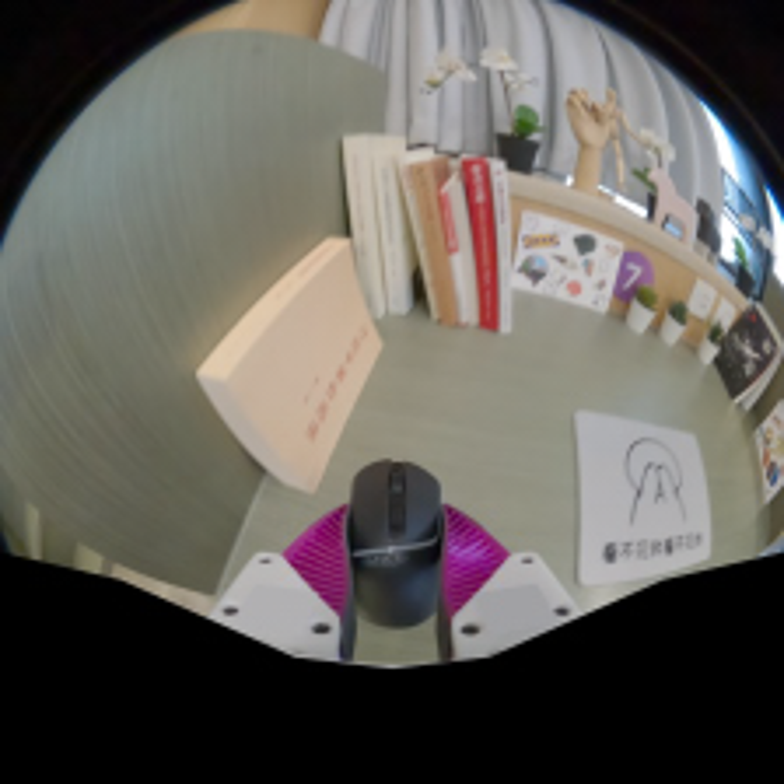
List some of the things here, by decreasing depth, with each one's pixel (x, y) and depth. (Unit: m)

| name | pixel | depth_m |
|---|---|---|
| sticker sheet | [554, 257] | 0.448 |
| small potted plant | [642, 306] | 0.409 |
| white book | [393, 225] | 0.341 |
| white book | [456, 208] | 0.304 |
| white book | [414, 155] | 0.290 |
| beige book | [428, 180] | 0.279 |
| white book | [358, 166] | 0.277 |
| red book | [474, 169] | 0.262 |
| white book | [498, 173] | 0.256 |
| white book | [288, 376] | 0.228 |

